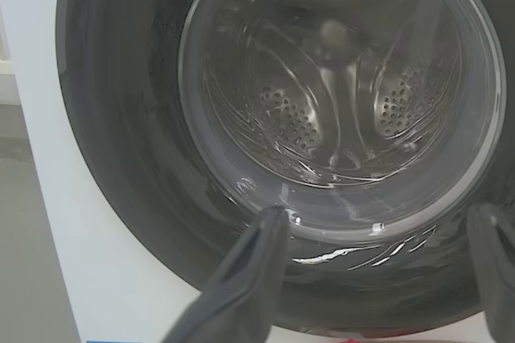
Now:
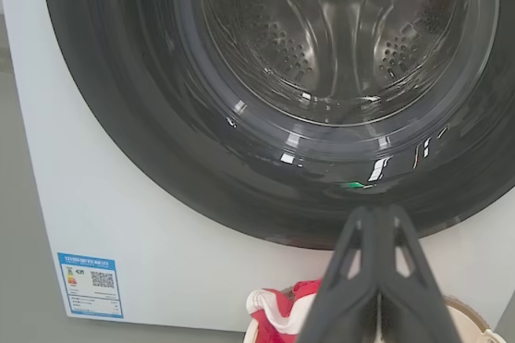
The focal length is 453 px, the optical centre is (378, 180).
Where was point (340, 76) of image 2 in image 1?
[344, 135]
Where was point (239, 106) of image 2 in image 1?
[250, 183]
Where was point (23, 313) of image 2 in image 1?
out of view
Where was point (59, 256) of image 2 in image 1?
out of view
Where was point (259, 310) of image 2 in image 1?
out of view
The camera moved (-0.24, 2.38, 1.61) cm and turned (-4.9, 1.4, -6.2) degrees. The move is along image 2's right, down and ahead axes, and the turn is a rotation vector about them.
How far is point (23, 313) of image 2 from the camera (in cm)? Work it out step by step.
In image 1: out of view, so can't triangulate
Depth ≈ 62.8 cm
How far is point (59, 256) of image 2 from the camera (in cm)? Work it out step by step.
In image 1: out of view, so can't triangulate
Depth ≈ 55.7 cm
